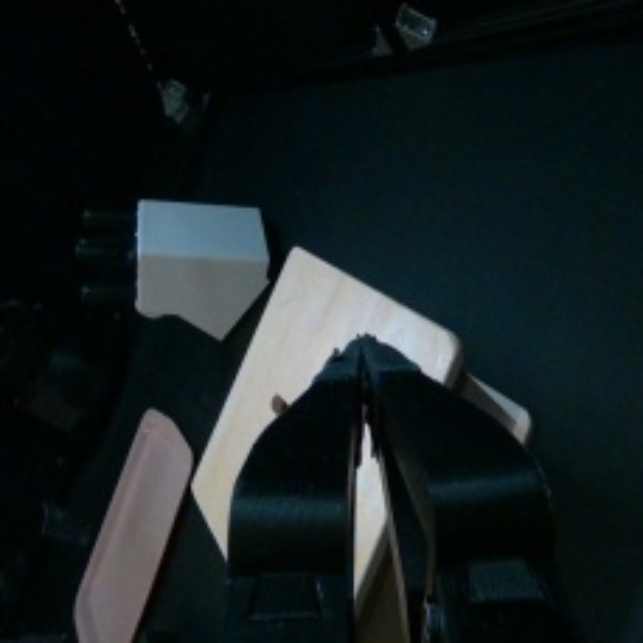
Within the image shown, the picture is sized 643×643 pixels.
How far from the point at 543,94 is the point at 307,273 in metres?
0.21

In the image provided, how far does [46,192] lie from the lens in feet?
2.36

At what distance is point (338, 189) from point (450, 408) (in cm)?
38.8

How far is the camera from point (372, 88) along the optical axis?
0.48 m

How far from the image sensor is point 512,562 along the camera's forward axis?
0.231ft

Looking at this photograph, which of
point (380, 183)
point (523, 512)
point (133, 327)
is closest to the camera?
point (523, 512)

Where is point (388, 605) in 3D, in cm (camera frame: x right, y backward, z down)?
(3.6, -23.5, 11.3)

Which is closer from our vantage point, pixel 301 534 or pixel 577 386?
pixel 301 534

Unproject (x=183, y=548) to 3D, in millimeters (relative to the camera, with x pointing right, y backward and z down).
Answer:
(-140, -459, 174)

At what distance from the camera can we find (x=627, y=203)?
0.851ft

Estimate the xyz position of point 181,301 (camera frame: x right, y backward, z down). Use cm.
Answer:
(-15.0, -48.0, -1.6)

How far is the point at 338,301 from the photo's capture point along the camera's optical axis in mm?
278

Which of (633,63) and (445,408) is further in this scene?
(633,63)

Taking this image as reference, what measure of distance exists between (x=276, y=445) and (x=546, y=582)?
50 mm

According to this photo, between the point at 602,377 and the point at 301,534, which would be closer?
the point at 301,534

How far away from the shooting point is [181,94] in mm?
823

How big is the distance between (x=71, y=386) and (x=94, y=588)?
21.2 centimetres

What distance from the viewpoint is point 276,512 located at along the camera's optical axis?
0.238ft

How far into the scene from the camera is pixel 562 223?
0.28 meters

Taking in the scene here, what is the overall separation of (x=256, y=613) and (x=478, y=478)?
0.04 m

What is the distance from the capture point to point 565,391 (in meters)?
0.25

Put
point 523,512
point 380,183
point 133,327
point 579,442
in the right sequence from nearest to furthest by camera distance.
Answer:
point 523,512, point 579,442, point 380,183, point 133,327

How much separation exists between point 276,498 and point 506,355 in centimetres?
24.6
